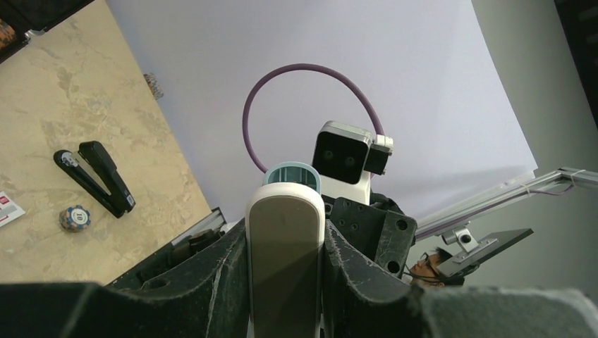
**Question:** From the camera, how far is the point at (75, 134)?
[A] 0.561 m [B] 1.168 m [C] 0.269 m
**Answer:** A

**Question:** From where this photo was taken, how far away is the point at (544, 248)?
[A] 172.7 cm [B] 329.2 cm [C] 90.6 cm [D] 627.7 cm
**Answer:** A

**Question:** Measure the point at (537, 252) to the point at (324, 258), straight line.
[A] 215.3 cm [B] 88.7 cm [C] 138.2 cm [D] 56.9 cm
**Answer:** A

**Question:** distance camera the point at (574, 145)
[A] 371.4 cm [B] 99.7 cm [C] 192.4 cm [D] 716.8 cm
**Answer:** C

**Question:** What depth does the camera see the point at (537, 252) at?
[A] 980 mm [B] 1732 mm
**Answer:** B

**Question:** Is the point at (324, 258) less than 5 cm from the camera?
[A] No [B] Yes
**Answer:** A

